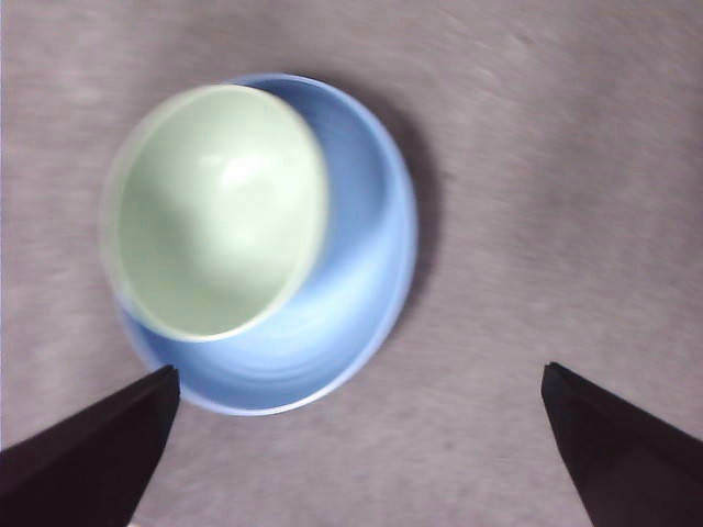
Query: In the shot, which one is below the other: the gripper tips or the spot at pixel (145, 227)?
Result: the gripper tips
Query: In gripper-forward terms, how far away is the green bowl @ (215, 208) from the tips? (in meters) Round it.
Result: 0.21
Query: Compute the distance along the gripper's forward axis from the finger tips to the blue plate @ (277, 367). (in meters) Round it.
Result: 0.15
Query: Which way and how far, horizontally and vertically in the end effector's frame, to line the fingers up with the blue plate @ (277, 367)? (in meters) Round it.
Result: left 0.05, then down 0.10
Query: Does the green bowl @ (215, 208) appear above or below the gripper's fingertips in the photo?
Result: above
